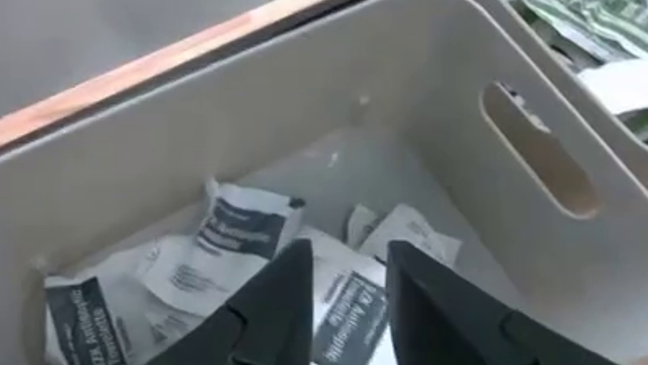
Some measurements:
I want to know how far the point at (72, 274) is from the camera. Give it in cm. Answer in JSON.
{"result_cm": 19}

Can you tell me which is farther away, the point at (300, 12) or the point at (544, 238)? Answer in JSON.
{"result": "point at (300, 12)"}

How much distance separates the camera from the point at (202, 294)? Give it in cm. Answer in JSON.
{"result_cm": 19}

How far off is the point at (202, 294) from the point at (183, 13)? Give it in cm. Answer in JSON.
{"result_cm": 127}

